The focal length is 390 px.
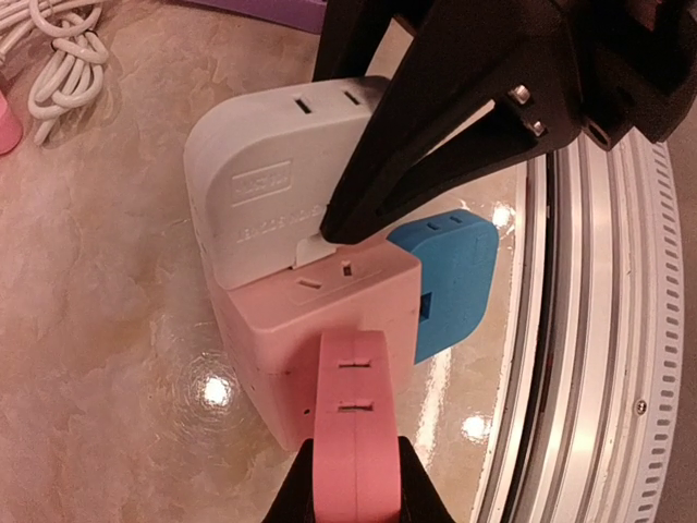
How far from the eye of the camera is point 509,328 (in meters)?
0.206

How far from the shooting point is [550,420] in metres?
0.194

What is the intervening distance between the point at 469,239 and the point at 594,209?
15.9cm

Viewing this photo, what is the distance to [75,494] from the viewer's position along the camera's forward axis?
151 millimetres

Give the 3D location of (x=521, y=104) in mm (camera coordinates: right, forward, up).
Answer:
(37, 72, 34)

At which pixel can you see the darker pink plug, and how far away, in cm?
(350,420), 7.2 cm

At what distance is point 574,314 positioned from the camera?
212 millimetres

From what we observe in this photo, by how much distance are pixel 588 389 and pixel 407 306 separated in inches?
6.57

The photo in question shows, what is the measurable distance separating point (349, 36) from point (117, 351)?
0.187 m

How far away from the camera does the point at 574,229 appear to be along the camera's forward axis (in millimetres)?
229

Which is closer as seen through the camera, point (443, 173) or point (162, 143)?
point (443, 173)

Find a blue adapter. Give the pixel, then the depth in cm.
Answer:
(452, 272), 14.8 cm

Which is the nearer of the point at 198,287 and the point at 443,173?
the point at 443,173

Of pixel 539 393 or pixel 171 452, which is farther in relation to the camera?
pixel 539 393

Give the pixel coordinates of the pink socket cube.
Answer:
(317, 339)

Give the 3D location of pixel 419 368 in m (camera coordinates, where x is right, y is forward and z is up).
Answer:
(0.036, 0.193, -0.055)

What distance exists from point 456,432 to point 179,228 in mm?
187

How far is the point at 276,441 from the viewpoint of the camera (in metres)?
0.176

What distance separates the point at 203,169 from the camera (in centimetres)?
7.1

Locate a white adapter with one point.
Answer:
[272, 174]

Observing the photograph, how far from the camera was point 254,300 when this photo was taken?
0.102 m
